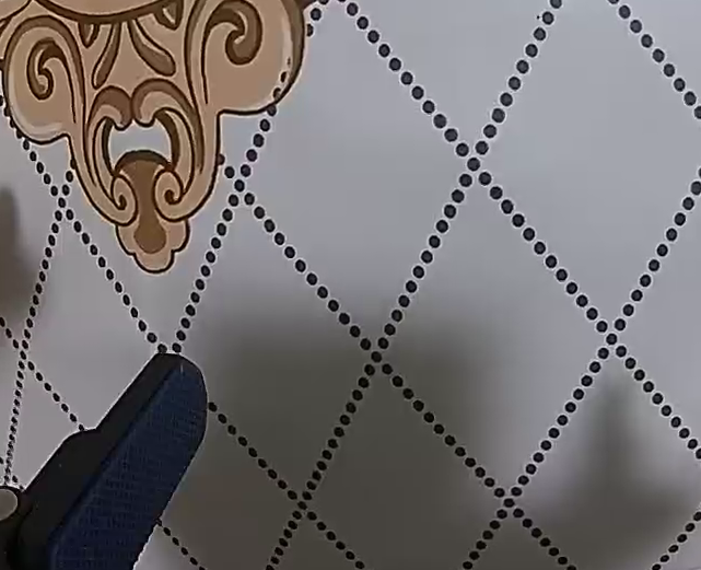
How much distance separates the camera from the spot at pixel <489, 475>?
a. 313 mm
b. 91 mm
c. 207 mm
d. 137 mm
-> c.
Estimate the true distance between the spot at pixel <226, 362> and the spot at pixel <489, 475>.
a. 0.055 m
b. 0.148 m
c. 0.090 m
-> c.
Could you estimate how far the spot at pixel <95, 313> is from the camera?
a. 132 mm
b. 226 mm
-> b.
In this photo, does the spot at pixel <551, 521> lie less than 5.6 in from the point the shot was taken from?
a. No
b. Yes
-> a.
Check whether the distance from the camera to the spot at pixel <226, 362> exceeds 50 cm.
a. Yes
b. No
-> b.
